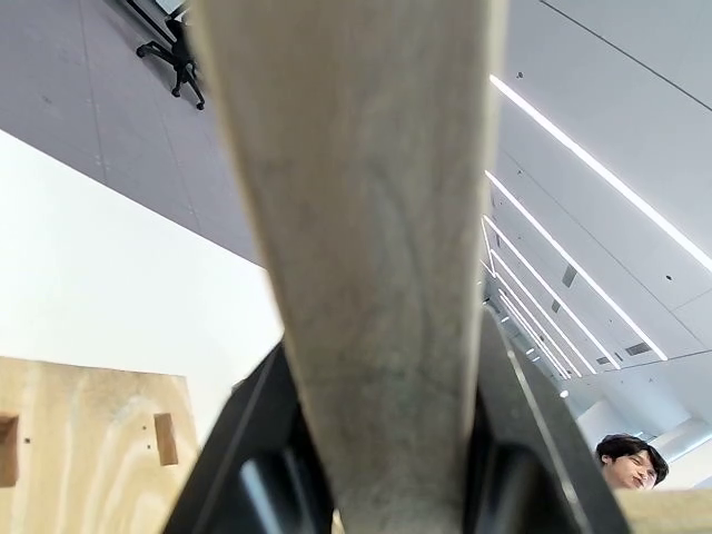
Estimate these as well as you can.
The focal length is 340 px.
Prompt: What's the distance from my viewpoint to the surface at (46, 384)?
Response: Looks like 23cm.

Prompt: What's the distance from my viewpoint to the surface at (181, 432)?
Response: Looks like 30cm.

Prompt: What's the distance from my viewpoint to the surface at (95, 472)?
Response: Looks like 23cm.

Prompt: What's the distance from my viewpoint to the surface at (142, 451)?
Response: Looks like 26cm.

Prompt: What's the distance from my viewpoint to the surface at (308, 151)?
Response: Looks like 4cm.

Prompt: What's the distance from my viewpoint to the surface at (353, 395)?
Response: Looks like 6cm.

